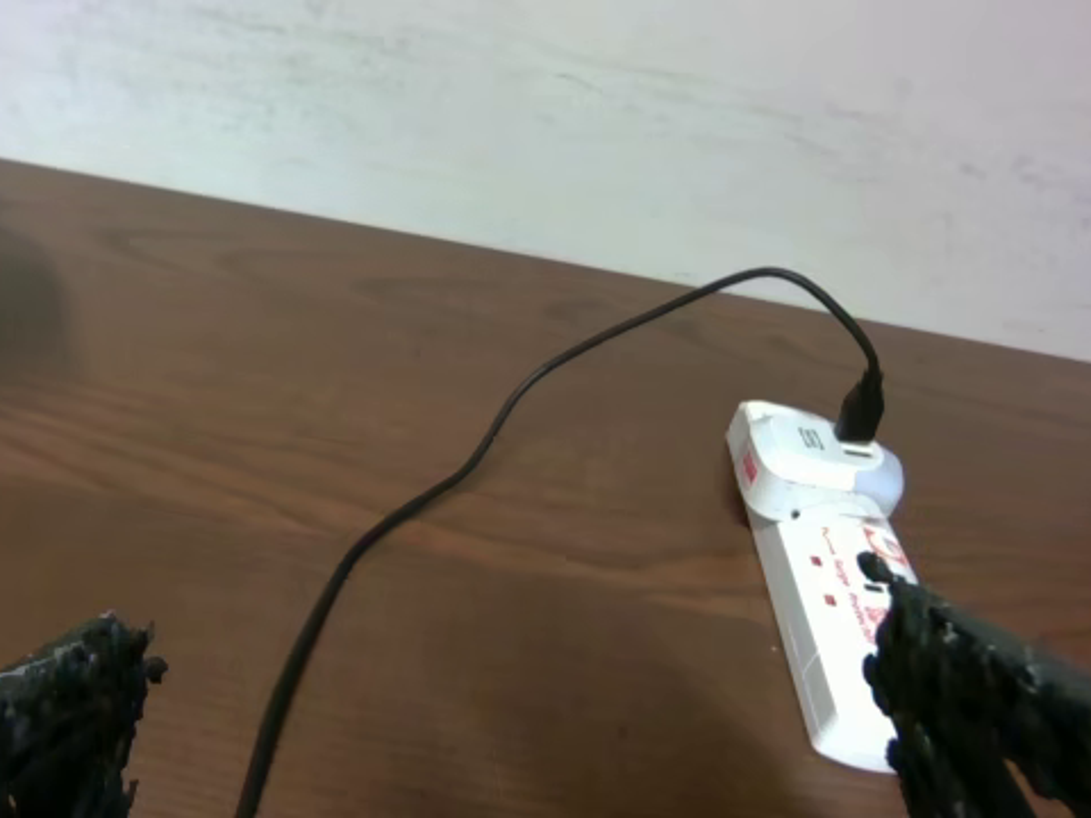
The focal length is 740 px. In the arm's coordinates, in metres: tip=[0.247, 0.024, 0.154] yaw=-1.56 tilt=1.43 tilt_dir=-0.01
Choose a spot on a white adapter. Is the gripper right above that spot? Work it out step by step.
White adapter: at (819, 485)
Spot straight below the gripper: below the picture
Offset right in the picture ≈ 0.161 m
Offset up in the picture ≈ 0.196 m
Picture right, in the arm's axes = (cos(yaw), sin(yaw)) = (cos(-1.56), sin(-1.56)) = (0.011, -1.000)
Picture up, in the arm's axes = (-sin(yaw), cos(yaw)) = (1.000, 0.011)
Move = offset right * picture right + offset up * picture up = 0.161 * (0.011, -1.000) + 0.196 * (1.000, 0.011) = (0.198, -0.159) m
New position = tip + move = (0.247, 0.024) + (0.198, -0.159) = (0.445, -0.135) m
Length of the move = sqrt(0.198^2 + (-0.159)^2) = 0.254 m
Lined up (within 0.02 m)? 0.254 >= 0.02, so no
